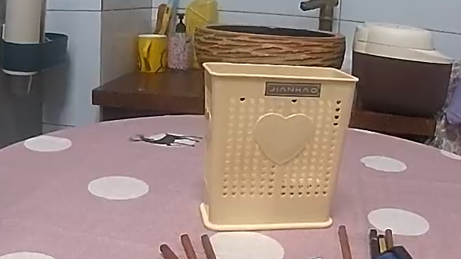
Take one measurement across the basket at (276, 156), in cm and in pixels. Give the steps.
True size ~ 13.4 cm
Opposite edges: (205, 145), (342, 148)
Size in pixels = sqrt((342 - 205)**2 + (148 - 145)**2) = 137 px
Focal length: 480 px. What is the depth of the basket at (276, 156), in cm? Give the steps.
Distance from the camera = focal length * true size / size in pixels = 480 * 13.4 / 137 = 46.9 cm
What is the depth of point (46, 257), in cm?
39.4
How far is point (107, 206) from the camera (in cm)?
50.4
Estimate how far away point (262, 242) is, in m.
0.438
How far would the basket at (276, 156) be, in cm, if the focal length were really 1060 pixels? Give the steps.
Distance from the camera = focal length * true size / size in pixels = 1060 * 13.4 / 137 = 103.7 cm
